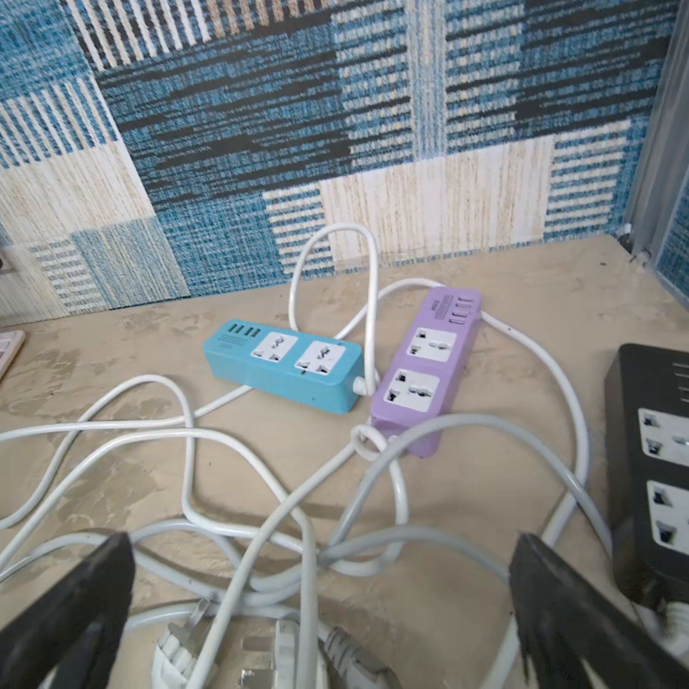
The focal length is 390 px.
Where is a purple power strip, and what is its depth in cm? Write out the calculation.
Position in the image: (416, 393)
Edge pixels: (401, 348), (460, 378)
Size in the image = sqrt((460 - 401)^2 + (378 - 348)^2) = 66 px
Real size ≈ 5.3 cm
Depth = focal length * real size / size in the image = 390 * 5.3 / 66 = 31.3 cm
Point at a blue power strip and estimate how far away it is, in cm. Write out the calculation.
Position in the image: (301, 367)
Edge pixels: (276, 394), (289, 330)
Size in the image = sqrt((289 - 276)^2 + (394 - 330)^2) = 65 px
Real size ≈ 5.7 cm
Depth = focal length * real size / size in the image = 390 * 5.7 / 65 = 34.2 cm
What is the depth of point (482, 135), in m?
0.410
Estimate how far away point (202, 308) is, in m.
0.505
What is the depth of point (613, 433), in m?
0.252
